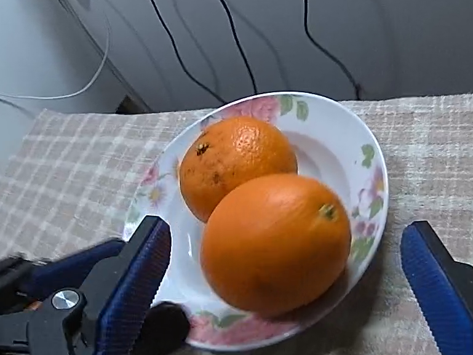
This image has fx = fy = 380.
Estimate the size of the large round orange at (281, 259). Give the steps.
True size: about 6.0 cm
Opposite edges: (250, 180), (300, 306)
Size in the image = sqrt((300 - 250)^2 + (306 - 180)^2) = 136 px
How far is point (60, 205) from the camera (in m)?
0.343
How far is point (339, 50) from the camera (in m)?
0.482
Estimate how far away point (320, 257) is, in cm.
14.5
